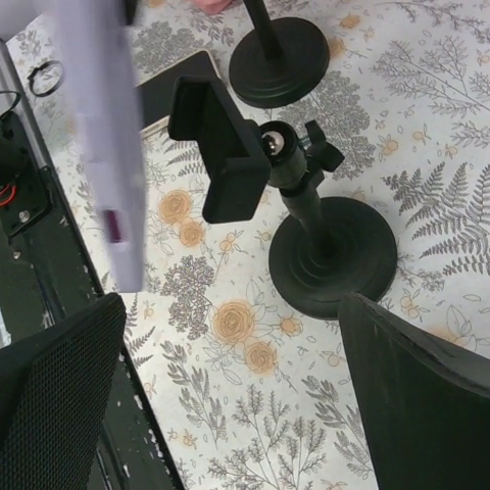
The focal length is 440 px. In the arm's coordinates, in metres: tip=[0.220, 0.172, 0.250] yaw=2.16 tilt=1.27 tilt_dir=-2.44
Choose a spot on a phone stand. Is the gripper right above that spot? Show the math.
Phone stand: at (334, 257)
Where the gripper would land: (340, 374)
Gap right in the picture ≈ 0.006 m
Gap up in the picture ≈ 0.095 m
Picture right, in the arm's axes = (cos(yaw), sin(yaw)) = (cos(2.16), sin(2.16)) = (-0.556, 0.831)
Picture up, in the arm's axes = (-sin(yaw), cos(yaw)) = (-0.831, -0.556)
Move = gap right × picture right + gap up × picture up = 0.006 × (-0.556, 0.831) + 0.095 × (-0.831, -0.556) = (-0.082, -0.048) m
Target = tip + move = (0.220, 0.172) + (-0.082, -0.048) = (0.138, 0.124) m
Distance to move = √((-0.082)² + (-0.048)²) = 0.095 m
Lined up (within 0.02 m)? 0.095 ≥ 0.02, so no
